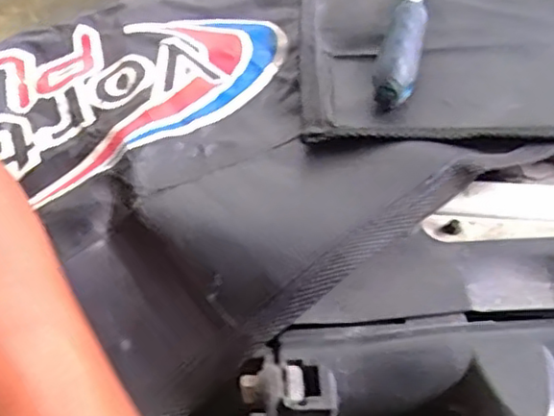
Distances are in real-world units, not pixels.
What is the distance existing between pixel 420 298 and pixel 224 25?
222 millimetres

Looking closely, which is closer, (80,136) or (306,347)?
(306,347)

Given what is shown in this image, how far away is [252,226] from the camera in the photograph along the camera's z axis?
11.92 inches

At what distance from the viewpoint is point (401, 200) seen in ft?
0.997

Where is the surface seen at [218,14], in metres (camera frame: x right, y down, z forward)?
(-0.038, -0.125, 0.425)

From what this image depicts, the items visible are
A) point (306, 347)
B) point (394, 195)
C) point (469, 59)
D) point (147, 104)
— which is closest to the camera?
point (306, 347)

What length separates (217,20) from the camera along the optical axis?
1.383ft

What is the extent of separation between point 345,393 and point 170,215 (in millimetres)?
112

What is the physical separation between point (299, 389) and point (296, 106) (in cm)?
17.0

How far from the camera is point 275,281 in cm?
28.4

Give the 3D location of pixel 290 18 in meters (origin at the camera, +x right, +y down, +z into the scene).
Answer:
(0.008, -0.119, 0.416)

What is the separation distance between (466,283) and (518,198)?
6.5 centimetres

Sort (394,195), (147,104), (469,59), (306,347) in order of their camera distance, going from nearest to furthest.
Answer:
(306,347)
(394,195)
(147,104)
(469,59)

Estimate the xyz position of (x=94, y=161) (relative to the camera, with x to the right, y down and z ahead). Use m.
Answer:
(-0.094, -0.024, 0.340)

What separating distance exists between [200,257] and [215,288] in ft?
0.053

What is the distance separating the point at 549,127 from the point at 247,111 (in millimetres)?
161

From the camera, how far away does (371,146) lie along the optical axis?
333 mm

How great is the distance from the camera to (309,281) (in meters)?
0.283

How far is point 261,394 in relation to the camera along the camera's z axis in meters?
0.267

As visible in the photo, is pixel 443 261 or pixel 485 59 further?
pixel 485 59

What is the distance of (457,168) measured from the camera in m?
0.310

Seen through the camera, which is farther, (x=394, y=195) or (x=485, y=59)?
(x=485, y=59)

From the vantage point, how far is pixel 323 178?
327 mm
